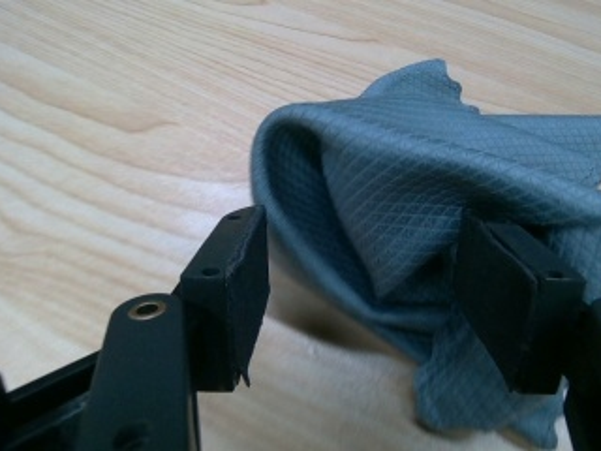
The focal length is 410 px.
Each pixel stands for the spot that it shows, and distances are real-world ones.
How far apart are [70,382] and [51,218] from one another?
9.8 centimetres

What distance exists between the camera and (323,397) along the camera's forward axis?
11.5 cm

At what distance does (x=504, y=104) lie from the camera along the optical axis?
178mm

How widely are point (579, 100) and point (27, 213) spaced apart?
0.764 feet

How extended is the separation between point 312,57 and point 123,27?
95 mm

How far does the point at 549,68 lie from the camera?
0.630ft

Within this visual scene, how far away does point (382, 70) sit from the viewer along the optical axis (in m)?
0.19

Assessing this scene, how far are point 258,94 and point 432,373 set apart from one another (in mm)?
135

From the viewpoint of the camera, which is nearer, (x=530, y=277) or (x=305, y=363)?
(x=530, y=277)

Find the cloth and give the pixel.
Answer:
(459,198)

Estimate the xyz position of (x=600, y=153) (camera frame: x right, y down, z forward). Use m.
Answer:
(0.121, -0.029, 0.155)

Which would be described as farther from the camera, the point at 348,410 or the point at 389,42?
the point at 389,42

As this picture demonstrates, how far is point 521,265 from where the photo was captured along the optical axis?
0.07m

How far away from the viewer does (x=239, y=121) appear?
17.2cm

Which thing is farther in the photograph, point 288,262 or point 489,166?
point 288,262

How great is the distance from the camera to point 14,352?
0.12m

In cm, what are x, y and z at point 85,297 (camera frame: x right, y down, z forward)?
(-6.7, 2.3, 13.2)

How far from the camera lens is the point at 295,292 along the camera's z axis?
130 mm
